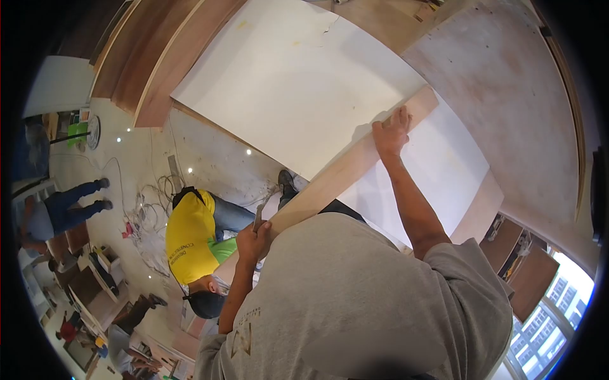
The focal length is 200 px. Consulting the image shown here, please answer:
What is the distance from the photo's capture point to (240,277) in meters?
0.446

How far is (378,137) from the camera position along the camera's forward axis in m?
0.447

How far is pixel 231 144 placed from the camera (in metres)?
1.246

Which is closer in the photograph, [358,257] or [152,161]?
[358,257]

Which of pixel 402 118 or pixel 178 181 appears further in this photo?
pixel 178 181

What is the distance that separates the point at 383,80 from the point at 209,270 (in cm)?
104.6

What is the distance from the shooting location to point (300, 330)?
18.4 cm

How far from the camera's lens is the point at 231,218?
44.06 inches

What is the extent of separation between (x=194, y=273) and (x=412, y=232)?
94.1 centimetres

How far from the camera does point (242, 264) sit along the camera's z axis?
461mm

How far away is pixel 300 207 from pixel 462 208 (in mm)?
656

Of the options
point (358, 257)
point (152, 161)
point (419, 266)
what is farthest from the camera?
point (152, 161)

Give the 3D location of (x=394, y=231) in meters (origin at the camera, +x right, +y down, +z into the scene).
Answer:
(0.287, 0.122, 0.604)

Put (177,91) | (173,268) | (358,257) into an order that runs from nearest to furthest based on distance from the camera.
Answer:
1. (358,257)
2. (177,91)
3. (173,268)

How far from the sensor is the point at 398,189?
1.405 feet

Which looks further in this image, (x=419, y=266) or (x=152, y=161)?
(x=152, y=161)

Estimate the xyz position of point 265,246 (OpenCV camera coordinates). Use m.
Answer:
(-0.114, 0.134, 0.490)

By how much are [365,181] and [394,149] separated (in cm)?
15.1

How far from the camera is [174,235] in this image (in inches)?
32.04

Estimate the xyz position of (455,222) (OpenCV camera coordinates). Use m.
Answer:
(0.609, 0.111, 0.638)

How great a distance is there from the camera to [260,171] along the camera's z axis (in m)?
1.300

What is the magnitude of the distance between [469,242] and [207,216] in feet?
3.642

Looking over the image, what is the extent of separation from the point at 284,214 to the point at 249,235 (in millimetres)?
116
